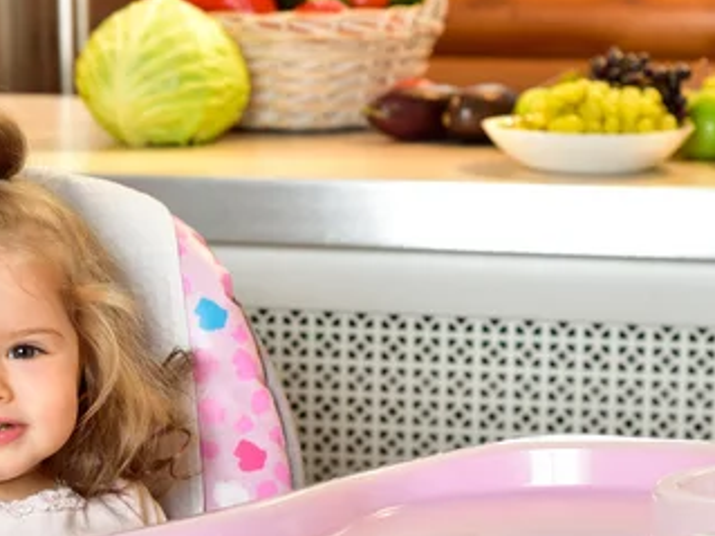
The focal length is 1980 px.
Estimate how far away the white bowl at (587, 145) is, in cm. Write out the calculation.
Opposite edges: (483, 127), (688, 136)
Physical size ≈ 19.4 cm
Apparent size = √((688 − 483)² + (136 − 127)²) = 205 px
Depth = focal length × physical size ÷ apparent size = 1980 × 19.4 ÷ 205 = 187.4 cm
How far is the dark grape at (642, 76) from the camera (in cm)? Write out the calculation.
Opposite edges: (590, 63), (686, 111)
Physical size ≈ 10.8 cm
Apparent size = √((686 − 590)² + (111 − 63)²) = 107 px
Depth = focal length × physical size ÷ apparent size = 1980 × 10.8 ÷ 107 = 199.9 cm
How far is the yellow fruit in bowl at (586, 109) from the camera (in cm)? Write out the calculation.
Opposite edges: (513, 115), (673, 115)
Physical size ≈ 15.6 cm
Apparent size = 673 − 513 = 160 px
Depth = focal length × physical size ÷ apparent size = 1980 × 15.6 ÷ 160 = 193.1 cm
